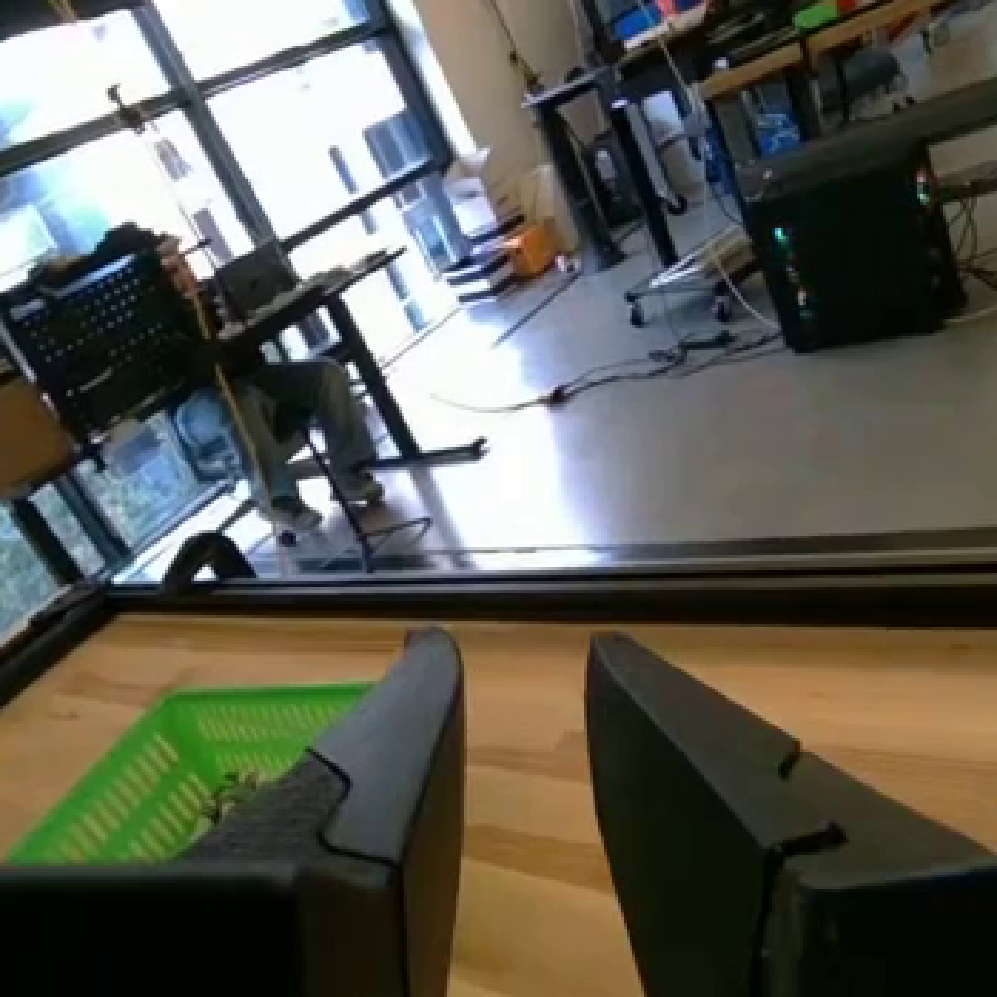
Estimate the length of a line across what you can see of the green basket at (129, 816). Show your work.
Physical size ≈ 5.1 cm
Edge pixels: (146, 716), (210, 799)
Apparent size = sqrt((210 - 146)^2 + (799 - 716)^2) = 105 px
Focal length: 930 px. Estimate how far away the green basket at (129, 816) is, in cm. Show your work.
Distance = focal length * physical size / apparent size = 930 * 5.1 / 105 = 45.2 cm
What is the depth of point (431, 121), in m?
5.045
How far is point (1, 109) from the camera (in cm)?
374.8
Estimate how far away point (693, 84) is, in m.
2.740
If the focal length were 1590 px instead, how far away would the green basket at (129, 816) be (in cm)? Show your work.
Distance = focal length * physical size / apparent size = 1590 * 5.1 / 105 = 77.2 cm
